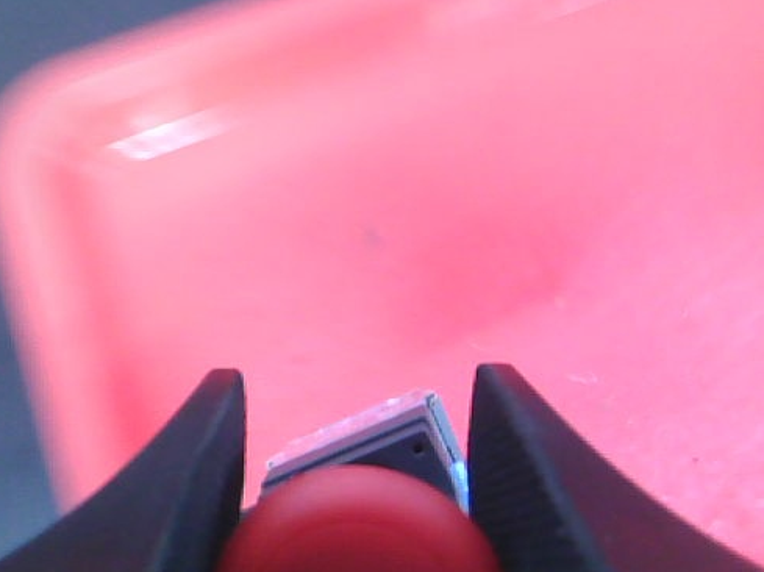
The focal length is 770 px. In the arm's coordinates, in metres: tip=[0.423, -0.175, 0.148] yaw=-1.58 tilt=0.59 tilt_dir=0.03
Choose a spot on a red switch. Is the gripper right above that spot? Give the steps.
Red switch: at (366, 563)
Where the gripper would land: (366, 416)
Gap right in the image ≈ 0.000 m
Gap up in the image ≈ -0.013 m
Image right, in the arm's axes = (cos(yaw), sin(yaw)) = (cos(-1.58), sin(-1.58)) = (-0.009, -1.000)
Image up, in the arm's axes = (-sin(yaw), cos(yaw)) = (1.000, -0.009)
Move = gap right × image right + gap up × image up = 0.000 × (-0.009, -1.000) + (-0.013) × (1.000, -0.009) = (-0.013, 0.000) m
Goal = tip + move = (0.423, -0.175) + (-0.013, 0.000) = (0.410, -0.175) m
Distance to move = √((-0.013)² + 0.000²) = 0.013 m
Lined up (within 0.02 m)? 0.013 < 0.02, so yes
